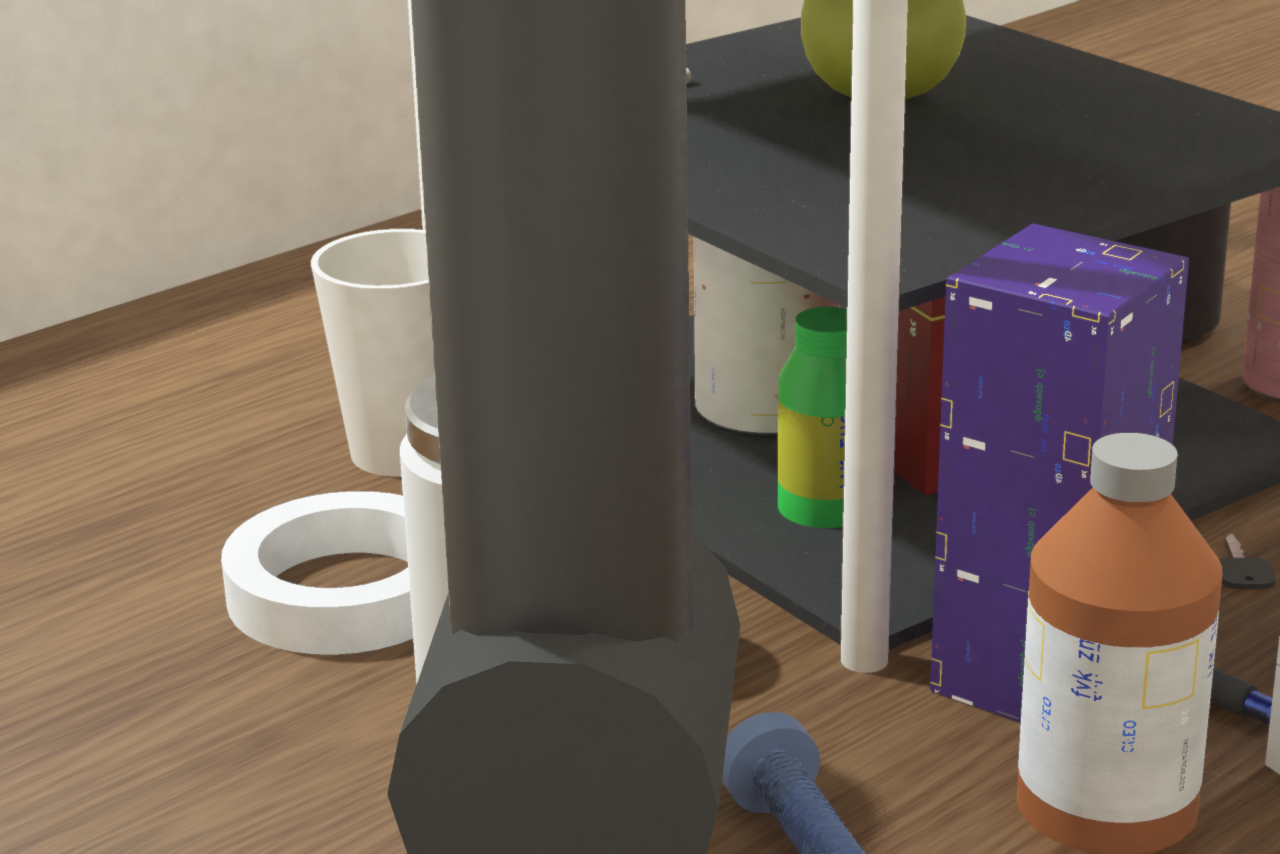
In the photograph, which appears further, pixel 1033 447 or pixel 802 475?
pixel 802 475

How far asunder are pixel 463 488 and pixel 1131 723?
303mm

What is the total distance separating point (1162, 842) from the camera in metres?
0.885

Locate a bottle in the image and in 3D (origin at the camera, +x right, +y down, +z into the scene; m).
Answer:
(814, 420), at (0.080, -0.003, 1.082)

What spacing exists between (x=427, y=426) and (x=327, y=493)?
0.295 metres

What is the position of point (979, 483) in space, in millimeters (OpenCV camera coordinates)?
(135, 22, 933)

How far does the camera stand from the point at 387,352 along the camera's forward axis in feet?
3.742

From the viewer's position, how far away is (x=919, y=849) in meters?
0.889

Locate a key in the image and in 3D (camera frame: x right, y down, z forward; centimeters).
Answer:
(1245, 569), at (27.5, 6.5, 107.1)

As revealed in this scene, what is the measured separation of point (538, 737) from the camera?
68.6 cm

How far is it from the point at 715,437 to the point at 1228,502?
0.835ft

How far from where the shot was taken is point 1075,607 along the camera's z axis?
846 mm

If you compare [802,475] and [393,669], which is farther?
[802,475]

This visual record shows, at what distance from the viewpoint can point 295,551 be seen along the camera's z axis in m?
1.096

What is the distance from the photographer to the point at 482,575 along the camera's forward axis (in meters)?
0.690

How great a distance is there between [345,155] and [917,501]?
0.508 m

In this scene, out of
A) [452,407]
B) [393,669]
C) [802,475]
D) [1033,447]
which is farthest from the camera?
[802,475]

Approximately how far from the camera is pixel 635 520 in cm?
67.9

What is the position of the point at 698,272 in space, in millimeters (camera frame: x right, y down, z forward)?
(29, -77, 1176)
